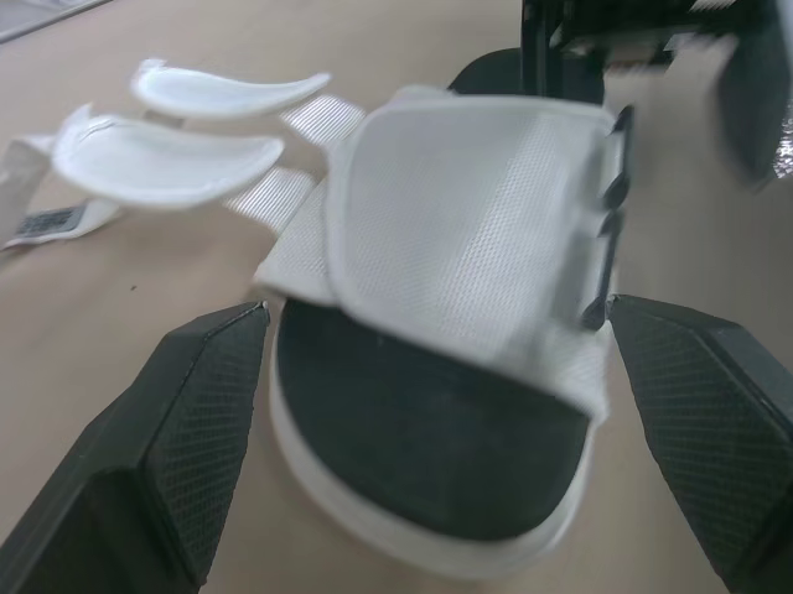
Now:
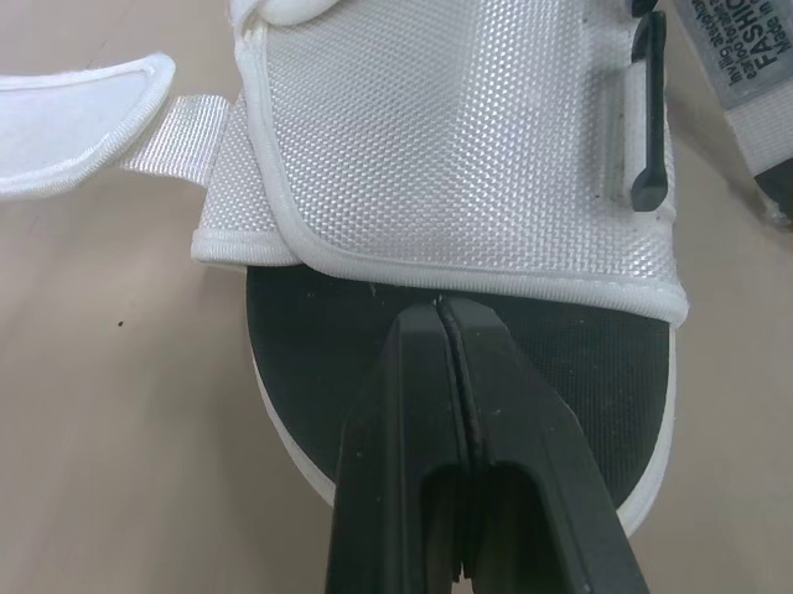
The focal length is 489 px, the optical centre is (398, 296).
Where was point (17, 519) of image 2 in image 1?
[36, 422]
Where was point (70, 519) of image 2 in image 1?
[74, 431]
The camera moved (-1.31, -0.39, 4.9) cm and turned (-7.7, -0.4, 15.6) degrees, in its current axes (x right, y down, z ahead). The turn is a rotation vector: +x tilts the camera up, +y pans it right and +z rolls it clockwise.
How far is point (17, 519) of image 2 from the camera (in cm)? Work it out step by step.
In image 1: (36, 422)
Lens distortion: small
Corrected for the turn = (36, 422) rotated by (7.7, 0.4, -15.6) degrees = (91, 442)
Parallax in y = 442 - 519 = -77 px
Pixels from centre = 442 - 296 = 146 px
Depth = (focal length * move down - pixels from centre * move ahead) / parallax = (489 * (-0.39) - 146 * 4.9) / (-77) = (-190.71 - 715.4) / (-77) = -906.11 / (-77) = 11.8 cm
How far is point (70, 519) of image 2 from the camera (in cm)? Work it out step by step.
In image 1: (74, 431)
Lens distortion: small
Corrected for the turn = (74, 431) rotated by (7.7, 0.4, -15.6) degrees = (128, 440)
Parallax in y = 440 - 519 = -79 px
Pixels from centre = 440 - 296 = 144 px
Depth = (focal length * move down - pixels from centre * move ahead) / parallax = (489 * (-0.39) - 144 * 4.9) / (-79) = (-190.71 - 705.6) / (-79) = -896.31 / (-79) = 11.3 cm
